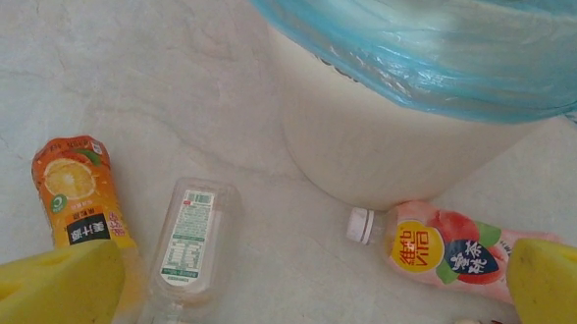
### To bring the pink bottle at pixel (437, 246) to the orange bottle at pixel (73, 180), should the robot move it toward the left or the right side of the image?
left

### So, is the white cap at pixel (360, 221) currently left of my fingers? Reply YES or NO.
NO

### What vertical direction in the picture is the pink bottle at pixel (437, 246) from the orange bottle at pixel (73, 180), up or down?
down

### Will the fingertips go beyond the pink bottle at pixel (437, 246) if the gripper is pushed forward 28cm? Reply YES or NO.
YES

